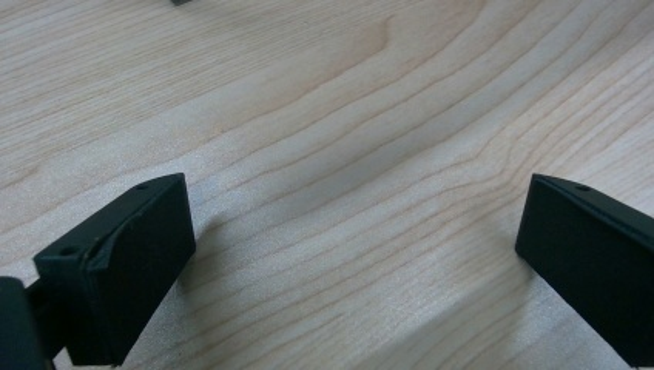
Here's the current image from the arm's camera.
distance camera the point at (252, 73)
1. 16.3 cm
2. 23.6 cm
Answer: 1
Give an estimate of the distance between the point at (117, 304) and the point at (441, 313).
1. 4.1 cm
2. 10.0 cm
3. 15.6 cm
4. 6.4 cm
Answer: 2
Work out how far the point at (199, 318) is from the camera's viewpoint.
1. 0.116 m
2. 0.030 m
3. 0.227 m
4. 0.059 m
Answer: 1
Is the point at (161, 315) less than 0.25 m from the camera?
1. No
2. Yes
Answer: 2
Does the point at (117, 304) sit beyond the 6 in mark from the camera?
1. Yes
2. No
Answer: 2
